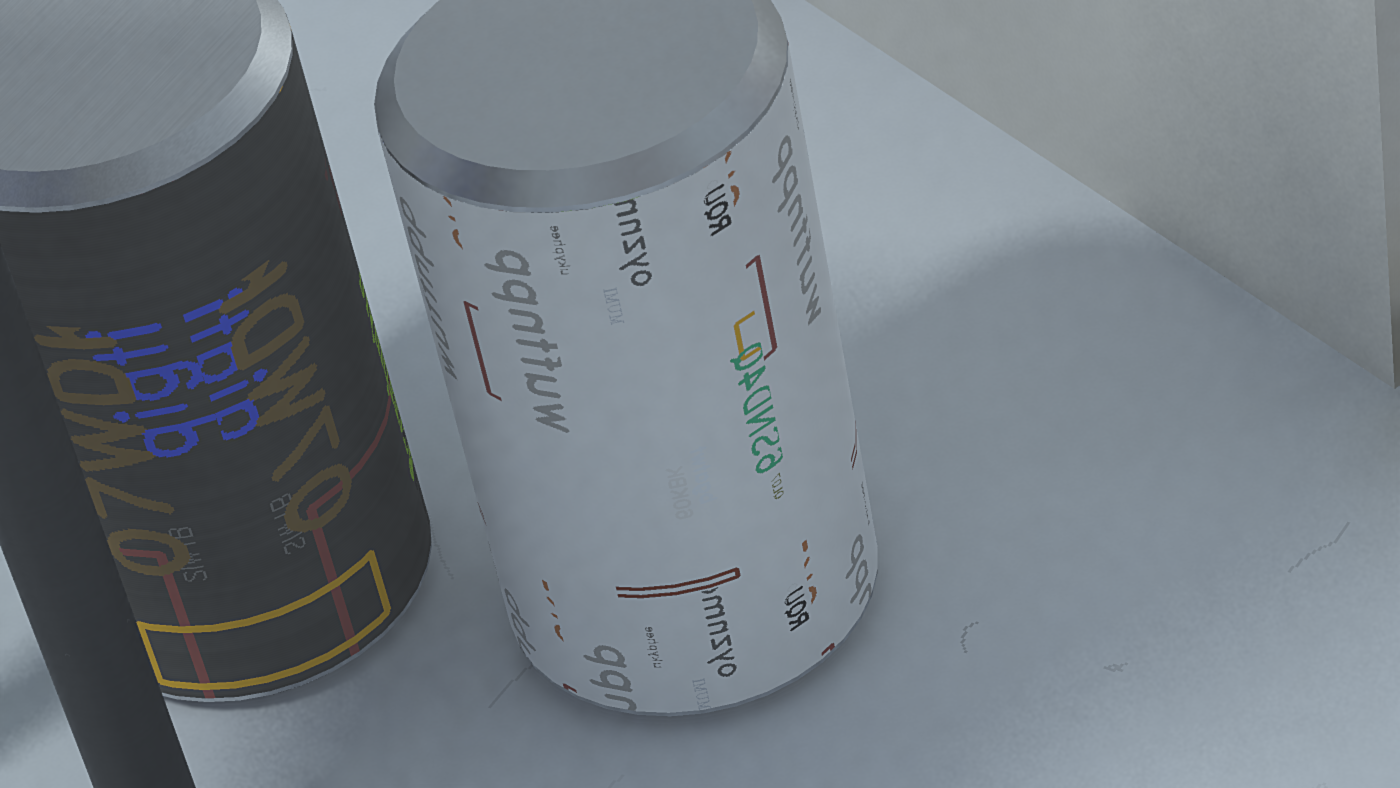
Based on this photo, what's the distance between the spot at pixel (56, 249) and the can near (636, 338)? (in metres)
~0.093 m

Based on this photo, what's the distance between the spot at pixel (41, 209) and the spot at pixel (191, 529)? (in metres)
~0.072 m

Based on this photo, what's the distance between the spot at pixel (1105, 138) and the spot at pixel (1183, 704)? (in metres)
~0.133 m

Based on this photo, what's the distance between the spot at pixel (689, 541) and the spot at pixel (808, 82)? (in metres)
~0.181 m

Which one's further back, the spot at pixel (808, 82) or the can near (636, 338)?
the spot at pixel (808, 82)

Hey, which is nearer the camera, the spot at pixel (1105, 138) or the spot at pixel (689, 541)?
the spot at pixel (689, 541)

how far away is the spot at pixel (41, 209) from the camera in this shot
(in metres)
~0.622 m

